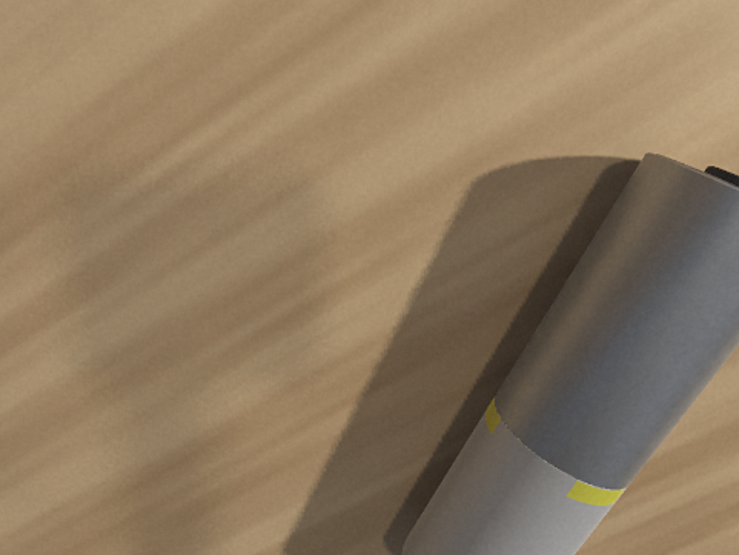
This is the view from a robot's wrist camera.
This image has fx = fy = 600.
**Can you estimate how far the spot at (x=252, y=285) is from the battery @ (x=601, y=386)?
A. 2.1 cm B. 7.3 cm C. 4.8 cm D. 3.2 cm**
C

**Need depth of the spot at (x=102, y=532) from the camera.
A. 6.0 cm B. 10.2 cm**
B

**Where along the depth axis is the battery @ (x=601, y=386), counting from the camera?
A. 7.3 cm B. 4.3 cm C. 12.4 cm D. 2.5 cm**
A

